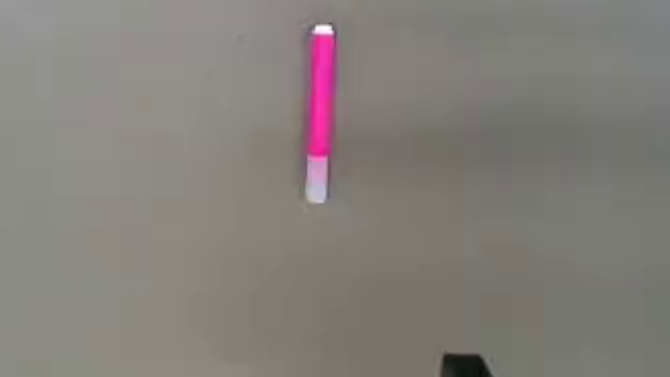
[INFO] sideways and up-down gripper shift to the pink marker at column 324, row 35: 52 millimetres to the right, then 49 millimetres up.
[INFO] sensor-to-pink marker distance: 572 millimetres.
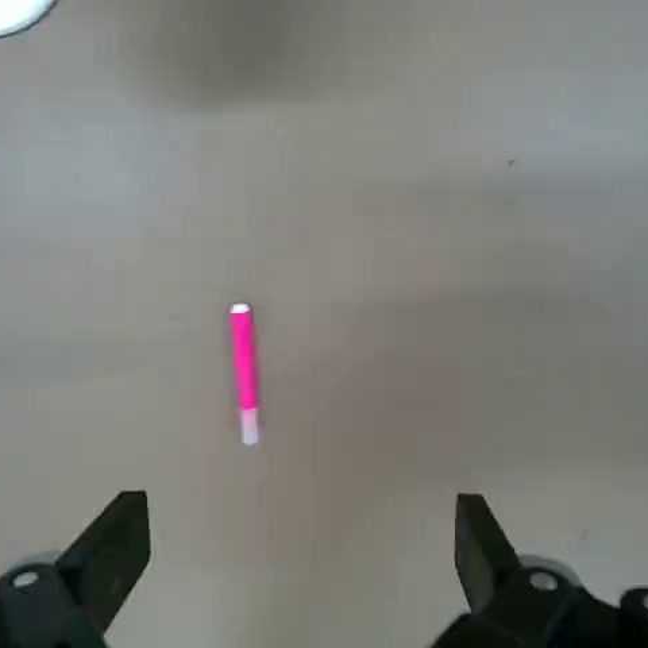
[INFO] sideways and up-down gripper shift to the pink marker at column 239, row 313: 78 millimetres to the left, then 27 millimetres up.
[INFO] sensor-to-pink marker distance: 456 millimetres.
